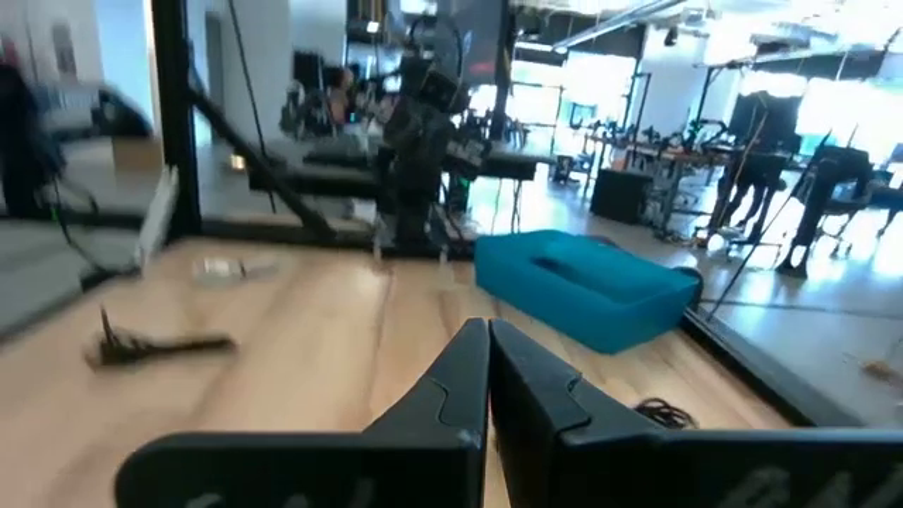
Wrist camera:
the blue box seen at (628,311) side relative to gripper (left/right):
right
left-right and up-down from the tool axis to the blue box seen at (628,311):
right by 18.6 cm; down by 17.6 cm
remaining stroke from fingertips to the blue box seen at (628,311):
35.2 cm
